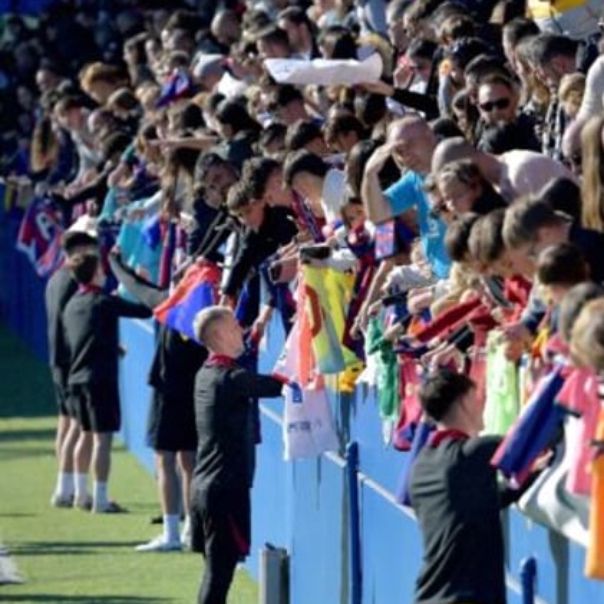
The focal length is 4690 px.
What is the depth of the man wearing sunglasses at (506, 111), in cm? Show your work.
Edge pixels: (501, 74), (501, 153)
Real size: about 35.7 cm
Size in the image = 153 - 74 = 79 px
Depth = focal length * real size / size in the image = 4690 * 35.7 / 79 = 2119.4 cm
